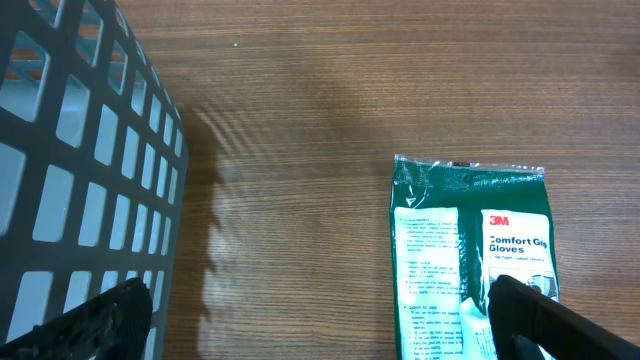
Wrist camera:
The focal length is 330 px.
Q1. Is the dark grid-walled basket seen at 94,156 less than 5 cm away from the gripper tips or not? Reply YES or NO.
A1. NO

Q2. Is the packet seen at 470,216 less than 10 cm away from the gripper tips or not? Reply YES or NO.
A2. NO

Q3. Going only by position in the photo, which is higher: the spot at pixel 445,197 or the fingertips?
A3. the spot at pixel 445,197

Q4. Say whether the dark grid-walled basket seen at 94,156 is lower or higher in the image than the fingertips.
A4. higher

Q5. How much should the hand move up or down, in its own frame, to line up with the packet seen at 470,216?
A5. down 7.2 cm

